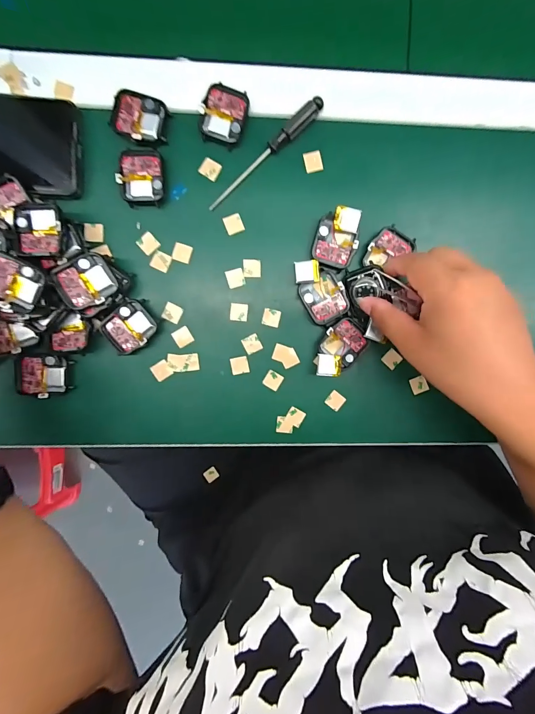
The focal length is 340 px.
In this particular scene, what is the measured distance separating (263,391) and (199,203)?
17.9cm

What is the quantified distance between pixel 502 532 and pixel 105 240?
1.317 ft

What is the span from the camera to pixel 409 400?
322 mm

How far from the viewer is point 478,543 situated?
23.6cm

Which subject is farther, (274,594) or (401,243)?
(401,243)

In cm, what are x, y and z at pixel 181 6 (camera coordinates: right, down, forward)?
(-16.1, -66.9, 63.3)

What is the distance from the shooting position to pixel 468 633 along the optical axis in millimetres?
181

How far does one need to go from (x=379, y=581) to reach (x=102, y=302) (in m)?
0.294

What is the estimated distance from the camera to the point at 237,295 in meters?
0.312

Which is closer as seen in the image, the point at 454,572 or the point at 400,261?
the point at 454,572

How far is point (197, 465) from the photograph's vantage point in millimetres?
452

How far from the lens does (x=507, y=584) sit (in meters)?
0.195

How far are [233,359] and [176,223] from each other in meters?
0.131

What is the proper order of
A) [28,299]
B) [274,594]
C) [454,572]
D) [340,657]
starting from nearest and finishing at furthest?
[340,657]
[454,572]
[274,594]
[28,299]

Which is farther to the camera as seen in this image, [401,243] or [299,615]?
[401,243]

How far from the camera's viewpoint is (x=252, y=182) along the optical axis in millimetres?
299

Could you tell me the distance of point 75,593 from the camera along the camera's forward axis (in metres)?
0.308

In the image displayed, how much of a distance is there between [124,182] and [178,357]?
0.156 m

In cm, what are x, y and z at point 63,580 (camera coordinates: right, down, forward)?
(-16.4, 18.0, 30.1)

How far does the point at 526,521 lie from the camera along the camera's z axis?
28.1 cm

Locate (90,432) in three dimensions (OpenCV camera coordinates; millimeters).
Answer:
(-156, 65, 321)

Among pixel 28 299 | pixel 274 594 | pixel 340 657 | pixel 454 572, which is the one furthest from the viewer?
pixel 28 299

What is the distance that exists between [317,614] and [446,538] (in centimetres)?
11.0
